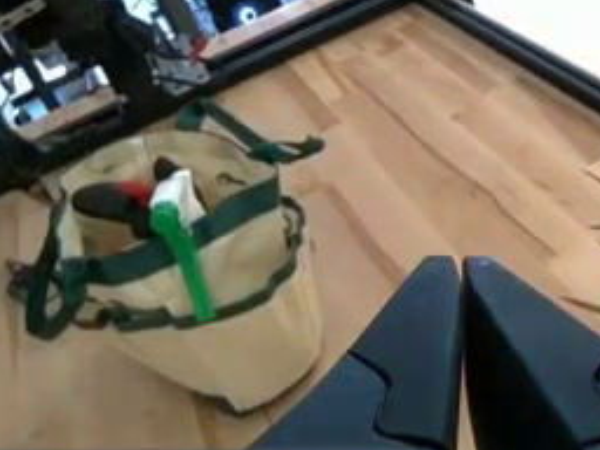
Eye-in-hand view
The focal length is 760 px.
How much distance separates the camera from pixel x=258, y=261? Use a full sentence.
From the lens, pixel x=258, y=261 is about 47.9 centimeters away.

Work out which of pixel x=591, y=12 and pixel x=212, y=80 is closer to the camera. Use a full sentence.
Comparing pixel x=591, y=12 and pixel x=212, y=80, the smaller distance from the camera belongs to pixel x=212, y=80.

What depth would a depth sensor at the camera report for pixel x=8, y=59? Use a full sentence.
The distance between the lens and pixel x=8, y=59 is 65.2 centimeters.

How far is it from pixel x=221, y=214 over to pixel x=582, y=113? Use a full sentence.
As the crow flies, pixel x=221, y=214 to pixel x=582, y=113 is 36.4 centimeters.

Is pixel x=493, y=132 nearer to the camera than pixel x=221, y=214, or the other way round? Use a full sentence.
Between pixel x=221, y=214 and pixel x=493, y=132, the one more in the foreground is pixel x=221, y=214.

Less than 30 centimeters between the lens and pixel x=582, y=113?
no

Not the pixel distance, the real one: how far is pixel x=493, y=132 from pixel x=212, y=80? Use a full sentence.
A string stretched from pixel x=493, y=132 to pixel x=212, y=80 would measure 40.1 centimeters.

